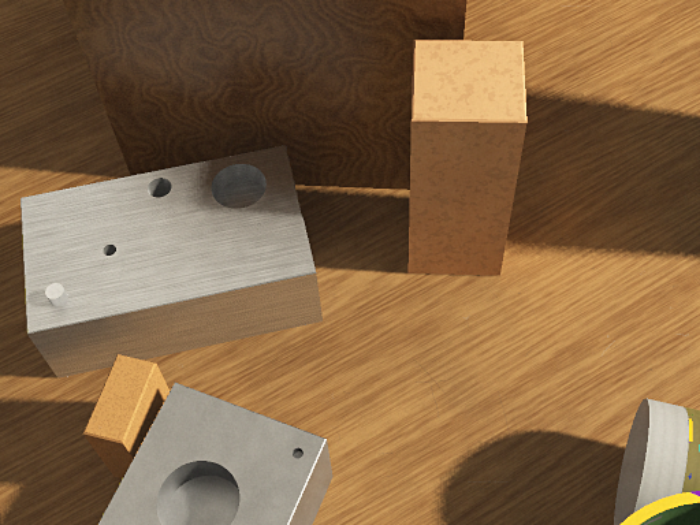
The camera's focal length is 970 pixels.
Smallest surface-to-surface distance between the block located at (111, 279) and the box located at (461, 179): 47 mm
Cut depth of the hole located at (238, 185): 13 mm
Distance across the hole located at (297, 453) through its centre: 4 mm
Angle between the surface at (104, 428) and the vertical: 89 degrees
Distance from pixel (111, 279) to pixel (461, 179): 162 mm
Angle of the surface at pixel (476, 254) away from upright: 0 degrees
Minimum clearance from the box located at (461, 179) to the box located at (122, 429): 130 mm
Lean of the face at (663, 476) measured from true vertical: 70 degrees
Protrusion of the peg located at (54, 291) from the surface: 7 mm
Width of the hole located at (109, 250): 6 mm
